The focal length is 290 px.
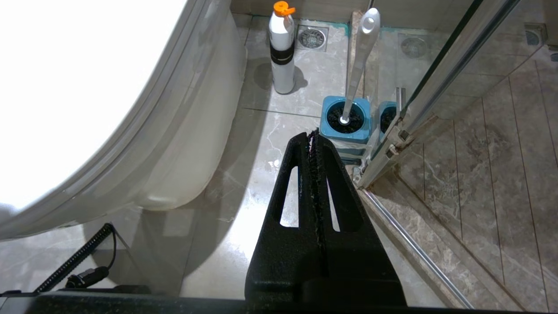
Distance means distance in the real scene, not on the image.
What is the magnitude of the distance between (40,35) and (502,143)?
0.95 m

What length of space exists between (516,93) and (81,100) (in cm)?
99.7

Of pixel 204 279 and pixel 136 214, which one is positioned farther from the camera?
pixel 136 214

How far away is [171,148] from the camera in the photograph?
0.49 meters

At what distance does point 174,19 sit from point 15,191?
264 millimetres

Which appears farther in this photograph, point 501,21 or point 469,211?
point 469,211

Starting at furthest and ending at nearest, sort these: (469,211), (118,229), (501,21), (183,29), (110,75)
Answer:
1. (118,229)
2. (469,211)
3. (183,29)
4. (110,75)
5. (501,21)

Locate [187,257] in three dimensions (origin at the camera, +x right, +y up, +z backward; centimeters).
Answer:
(-22.0, -23.9, -67.4)

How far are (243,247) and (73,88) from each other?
48.0 cm

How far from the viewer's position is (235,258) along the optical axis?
0.67 meters

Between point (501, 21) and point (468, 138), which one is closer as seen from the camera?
point (501, 21)

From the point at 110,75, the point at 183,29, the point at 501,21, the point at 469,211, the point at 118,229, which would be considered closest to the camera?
the point at 501,21

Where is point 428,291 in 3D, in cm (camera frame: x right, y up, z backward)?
(32.3, -29.2, -60.5)

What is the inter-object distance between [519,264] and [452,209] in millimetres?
169

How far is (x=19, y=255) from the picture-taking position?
0.70 meters

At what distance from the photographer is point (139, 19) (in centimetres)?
36.5

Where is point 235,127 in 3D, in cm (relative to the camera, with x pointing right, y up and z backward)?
(-12.2, 8.1, -78.7)

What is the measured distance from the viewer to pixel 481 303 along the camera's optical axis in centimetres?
53.9

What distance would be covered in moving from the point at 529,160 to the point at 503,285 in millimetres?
318

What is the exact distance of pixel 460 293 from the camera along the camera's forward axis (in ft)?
1.84

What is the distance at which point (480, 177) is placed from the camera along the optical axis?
676mm

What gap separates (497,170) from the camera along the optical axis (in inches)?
26.84

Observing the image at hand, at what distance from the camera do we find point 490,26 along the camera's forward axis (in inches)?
8.89
